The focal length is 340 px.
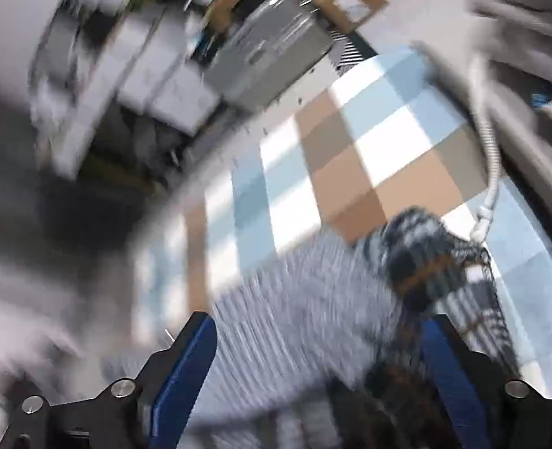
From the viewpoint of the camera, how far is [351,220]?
0.980 feet

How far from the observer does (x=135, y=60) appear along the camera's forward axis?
128.3 cm

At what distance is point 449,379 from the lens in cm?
8.0

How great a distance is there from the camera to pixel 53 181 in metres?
1.760

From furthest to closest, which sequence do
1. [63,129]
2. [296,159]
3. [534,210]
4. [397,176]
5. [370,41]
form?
[63,129], [370,41], [296,159], [397,176], [534,210]

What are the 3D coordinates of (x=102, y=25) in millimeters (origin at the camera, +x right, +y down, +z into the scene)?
(-784, -850, 1173)

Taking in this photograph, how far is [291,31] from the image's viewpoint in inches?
42.23

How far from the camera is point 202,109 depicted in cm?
154.6

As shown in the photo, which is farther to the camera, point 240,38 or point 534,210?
point 240,38

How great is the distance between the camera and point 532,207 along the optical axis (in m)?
0.183

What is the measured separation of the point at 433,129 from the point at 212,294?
0.316m

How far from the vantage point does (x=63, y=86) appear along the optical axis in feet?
4.404

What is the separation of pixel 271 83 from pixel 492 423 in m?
1.310

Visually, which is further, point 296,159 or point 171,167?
point 171,167

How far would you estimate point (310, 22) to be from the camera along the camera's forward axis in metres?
1.052

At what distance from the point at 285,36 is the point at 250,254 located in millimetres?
986

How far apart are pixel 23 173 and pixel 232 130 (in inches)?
54.47

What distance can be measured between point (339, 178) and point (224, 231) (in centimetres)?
18.4

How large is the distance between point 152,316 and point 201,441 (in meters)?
0.296

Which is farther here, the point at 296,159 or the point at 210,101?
the point at 210,101

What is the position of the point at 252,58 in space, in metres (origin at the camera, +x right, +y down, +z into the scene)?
(-0.099, -0.599, 1.139)

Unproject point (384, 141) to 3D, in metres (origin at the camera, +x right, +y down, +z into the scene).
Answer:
(0.100, -0.077, 0.299)

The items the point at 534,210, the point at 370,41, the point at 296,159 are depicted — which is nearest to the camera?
the point at 534,210
